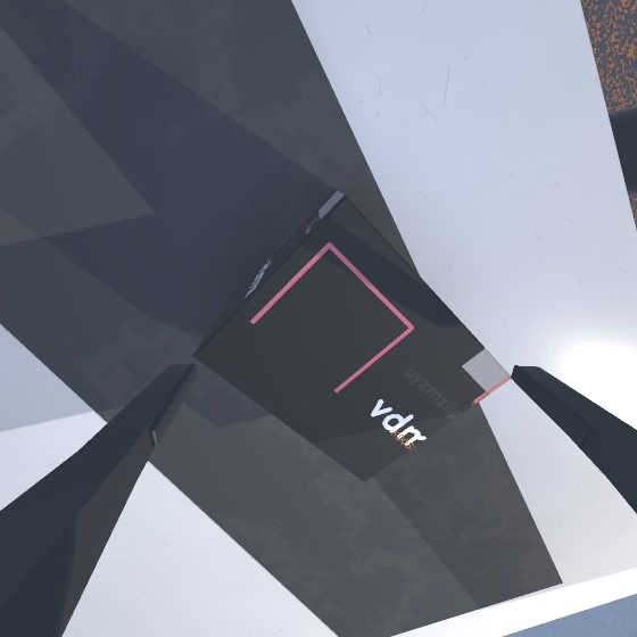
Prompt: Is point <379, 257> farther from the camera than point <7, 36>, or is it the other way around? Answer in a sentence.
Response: Point <7, 36> is further away.

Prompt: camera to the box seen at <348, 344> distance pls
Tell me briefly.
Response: Approximately 121 mm.

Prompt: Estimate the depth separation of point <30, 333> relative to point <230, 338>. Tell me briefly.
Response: 68 mm farther.

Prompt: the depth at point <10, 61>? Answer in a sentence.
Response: It's roughly 137 mm from the lens.

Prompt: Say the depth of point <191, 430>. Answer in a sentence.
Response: Its depth is about 217 mm.

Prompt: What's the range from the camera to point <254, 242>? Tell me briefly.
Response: Roughly 168 mm.

